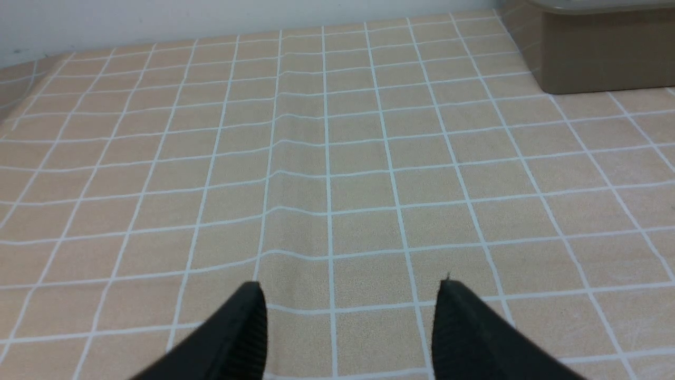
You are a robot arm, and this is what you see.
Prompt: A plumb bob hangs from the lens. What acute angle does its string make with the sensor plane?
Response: 43 degrees

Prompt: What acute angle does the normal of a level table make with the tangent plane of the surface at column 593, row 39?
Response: 17 degrees

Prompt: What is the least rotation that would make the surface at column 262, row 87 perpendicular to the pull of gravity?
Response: 0 degrees

